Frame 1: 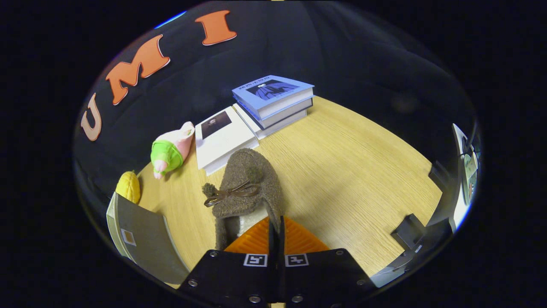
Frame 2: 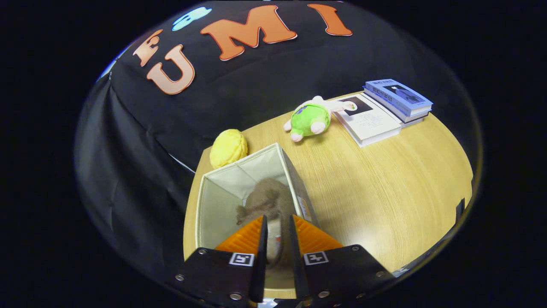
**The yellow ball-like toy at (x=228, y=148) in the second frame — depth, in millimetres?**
454 mm

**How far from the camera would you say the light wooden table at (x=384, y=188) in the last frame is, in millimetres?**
252 mm

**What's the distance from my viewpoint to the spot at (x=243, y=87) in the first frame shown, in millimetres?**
409 mm

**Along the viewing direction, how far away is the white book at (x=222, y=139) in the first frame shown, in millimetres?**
348 mm

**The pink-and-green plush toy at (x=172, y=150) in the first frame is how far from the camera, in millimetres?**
310 mm

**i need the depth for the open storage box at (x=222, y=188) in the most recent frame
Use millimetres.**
309 mm

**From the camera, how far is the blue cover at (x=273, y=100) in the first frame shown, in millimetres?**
282 mm

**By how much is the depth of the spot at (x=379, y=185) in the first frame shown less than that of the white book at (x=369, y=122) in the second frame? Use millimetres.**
152 mm

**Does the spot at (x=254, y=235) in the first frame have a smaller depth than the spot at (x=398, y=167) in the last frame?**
yep

